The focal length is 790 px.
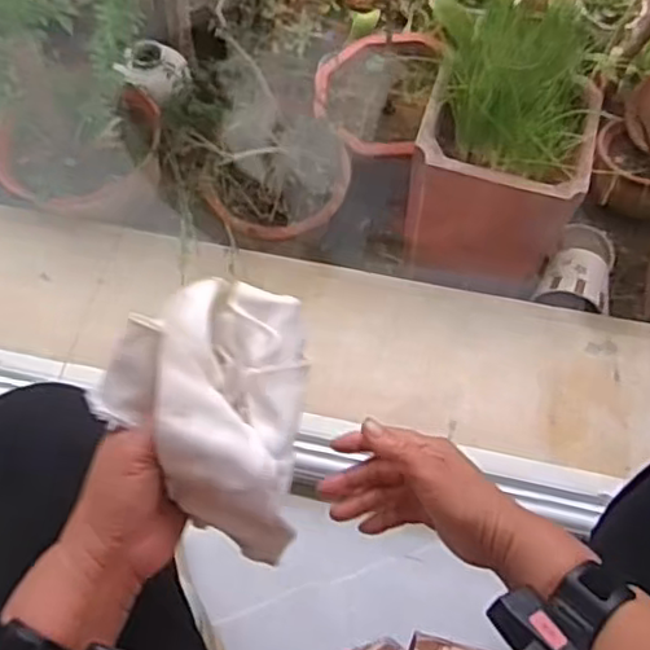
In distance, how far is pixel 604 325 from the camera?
48.78 inches

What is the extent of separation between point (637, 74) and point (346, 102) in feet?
1.72

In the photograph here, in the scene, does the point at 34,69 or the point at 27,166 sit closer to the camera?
the point at 34,69

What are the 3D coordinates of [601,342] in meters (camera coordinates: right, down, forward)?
(0.428, 0.027, 1.225)

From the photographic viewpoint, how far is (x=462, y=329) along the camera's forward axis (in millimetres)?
1233

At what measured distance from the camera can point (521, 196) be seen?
1.37 m

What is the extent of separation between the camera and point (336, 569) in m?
0.99

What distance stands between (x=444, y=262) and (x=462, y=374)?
1.043 feet

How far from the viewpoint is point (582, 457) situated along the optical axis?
1.10 metres

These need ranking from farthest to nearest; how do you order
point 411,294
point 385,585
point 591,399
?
point 411,294
point 591,399
point 385,585

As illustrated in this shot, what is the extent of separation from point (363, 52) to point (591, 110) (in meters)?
0.49

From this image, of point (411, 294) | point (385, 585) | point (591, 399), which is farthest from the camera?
point (411, 294)

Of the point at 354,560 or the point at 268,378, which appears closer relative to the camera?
the point at 268,378

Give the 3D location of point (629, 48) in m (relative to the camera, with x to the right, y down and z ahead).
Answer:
(0.540, -0.490, 1.396)

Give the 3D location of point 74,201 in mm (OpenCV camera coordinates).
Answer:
(-425, -210, 1353)

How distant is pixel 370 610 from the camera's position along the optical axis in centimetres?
97.1

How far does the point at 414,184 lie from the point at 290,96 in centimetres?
50.2

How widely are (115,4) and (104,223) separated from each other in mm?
393

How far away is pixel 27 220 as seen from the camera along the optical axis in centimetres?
134.4

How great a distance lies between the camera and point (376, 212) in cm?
143.8

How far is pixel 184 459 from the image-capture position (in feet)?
1.57

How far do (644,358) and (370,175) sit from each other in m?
0.56

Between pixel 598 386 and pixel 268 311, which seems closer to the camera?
pixel 268 311
